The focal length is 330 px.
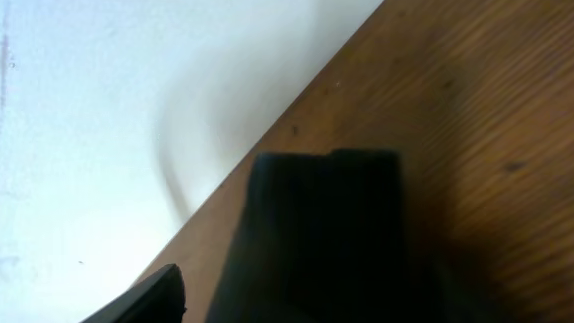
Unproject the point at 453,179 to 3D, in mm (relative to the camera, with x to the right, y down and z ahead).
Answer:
(52, 6, 101)

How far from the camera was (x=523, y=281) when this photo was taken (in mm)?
82

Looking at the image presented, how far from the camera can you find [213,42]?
0.454 ft

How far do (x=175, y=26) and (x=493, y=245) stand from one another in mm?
134

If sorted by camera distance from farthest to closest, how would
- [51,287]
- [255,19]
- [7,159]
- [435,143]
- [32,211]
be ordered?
[51,287]
[32,211]
[7,159]
[255,19]
[435,143]

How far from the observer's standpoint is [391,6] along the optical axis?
0.134m

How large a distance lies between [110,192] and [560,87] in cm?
21.7

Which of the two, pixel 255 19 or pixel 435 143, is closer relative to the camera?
pixel 435 143

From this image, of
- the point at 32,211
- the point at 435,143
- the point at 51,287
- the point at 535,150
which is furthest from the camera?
the point at 51,287

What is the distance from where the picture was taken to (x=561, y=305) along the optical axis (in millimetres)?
76

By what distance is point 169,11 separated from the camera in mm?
124

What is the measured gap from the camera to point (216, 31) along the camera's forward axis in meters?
0.135

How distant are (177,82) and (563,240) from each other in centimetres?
14.9

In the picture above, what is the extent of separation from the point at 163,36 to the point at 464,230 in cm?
13.0

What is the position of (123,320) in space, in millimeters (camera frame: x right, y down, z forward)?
(-32, 31, 63)

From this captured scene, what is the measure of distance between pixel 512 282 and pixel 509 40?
2.77 inches

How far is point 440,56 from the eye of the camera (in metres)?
0.113

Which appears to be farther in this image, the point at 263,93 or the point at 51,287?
the point at 51,287

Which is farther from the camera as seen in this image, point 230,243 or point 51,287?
point 51,287

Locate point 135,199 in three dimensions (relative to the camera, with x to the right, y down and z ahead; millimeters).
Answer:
(-98, 25, 210)

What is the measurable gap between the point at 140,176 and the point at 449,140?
16.7 cm

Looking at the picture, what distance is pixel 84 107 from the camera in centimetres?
14.8

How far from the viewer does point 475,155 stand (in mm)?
97
